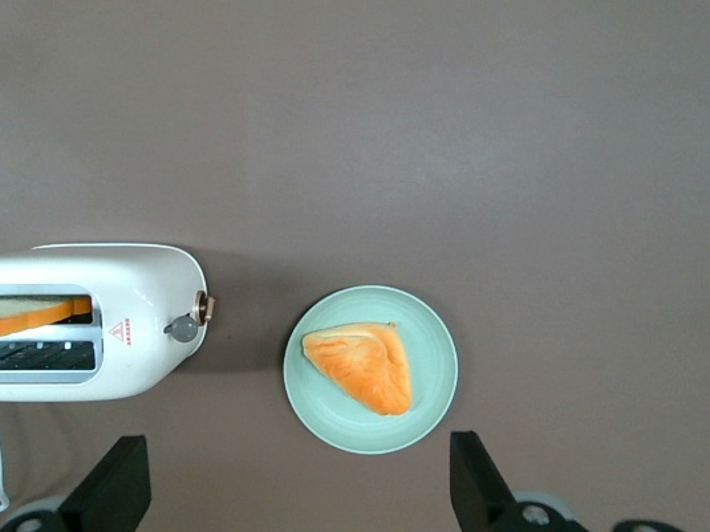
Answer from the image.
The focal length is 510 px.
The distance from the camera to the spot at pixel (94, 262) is 17.7 in.
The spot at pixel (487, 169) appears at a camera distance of 23.6 in.
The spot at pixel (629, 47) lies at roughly 23.2 in from the camera.
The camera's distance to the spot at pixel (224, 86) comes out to 22.8 in.
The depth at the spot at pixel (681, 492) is 25.5 in.
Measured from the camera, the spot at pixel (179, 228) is 23.5 in away.
